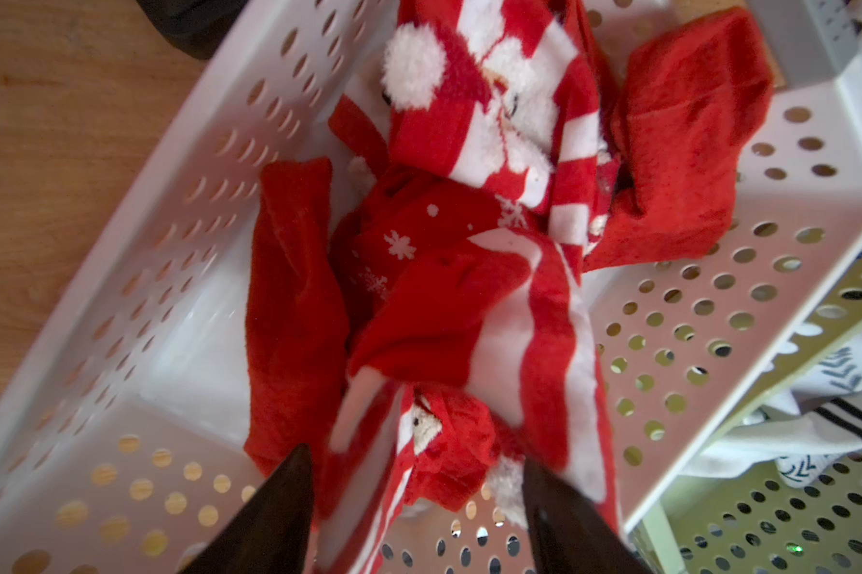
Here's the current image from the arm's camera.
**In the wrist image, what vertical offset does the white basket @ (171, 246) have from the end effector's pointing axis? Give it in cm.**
5.2 centimetres up

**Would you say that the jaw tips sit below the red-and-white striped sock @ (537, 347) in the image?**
yes

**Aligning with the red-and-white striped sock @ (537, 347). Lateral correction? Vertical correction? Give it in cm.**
3.2 centimetres right, 3.5 centimetres up

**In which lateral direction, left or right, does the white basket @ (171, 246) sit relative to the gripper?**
left

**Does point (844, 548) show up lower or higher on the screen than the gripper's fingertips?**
lower

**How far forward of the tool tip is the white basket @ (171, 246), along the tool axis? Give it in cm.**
roughly 2.7 centimetres

